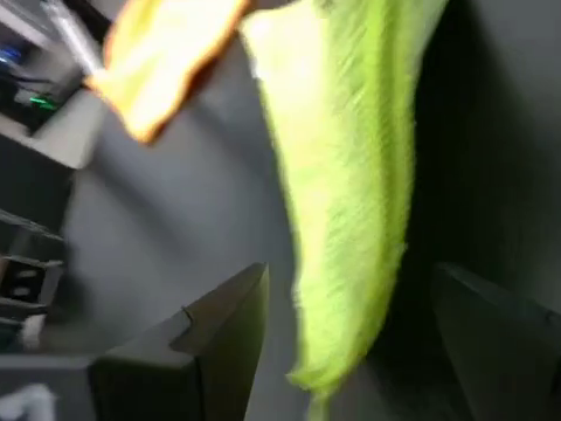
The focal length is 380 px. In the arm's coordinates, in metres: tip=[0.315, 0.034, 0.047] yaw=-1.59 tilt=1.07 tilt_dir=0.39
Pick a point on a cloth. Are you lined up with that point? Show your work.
Cloth: at (339, 234)
Where the gripper would land, going straight down: (348, 276)
Gap right in the picture ~ 0.005 m, ignoring height (the point only appears left of the landing spot because of the viewpoint)
Gap up in the picture ~ 0.006 m
Picture right, in the arm's axes = (cos(yaw), sin(yaw)) = (cos(-1.59), sin(-1.59)) = (-0.019, -1.000)
Picture up, in the arm's axes = (-sin(yaw), cos(yaw)) = (1.000, -0.019)
Move = gap right * picture right + gap up * picture up = 0.005 * (-0.019, -1.000) + 0.006 * (1.000, -0.019) = (0.006, -0.005) m
Goal = tip + move = (0.315, 0.034) + (0.006, -0.005) = (0.321, 0.029) m
Distance to move = sqrt(0.006**2 + (-0.005)**2) = 0.008 m
Lined up (within 0.02 m)? 0.008 < 0.02, so yes
